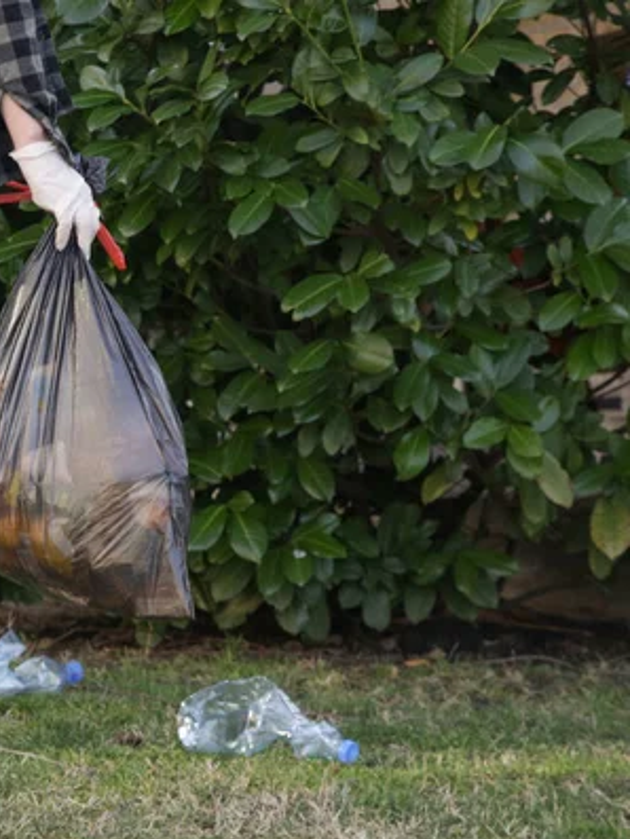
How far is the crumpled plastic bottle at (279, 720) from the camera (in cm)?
730.5
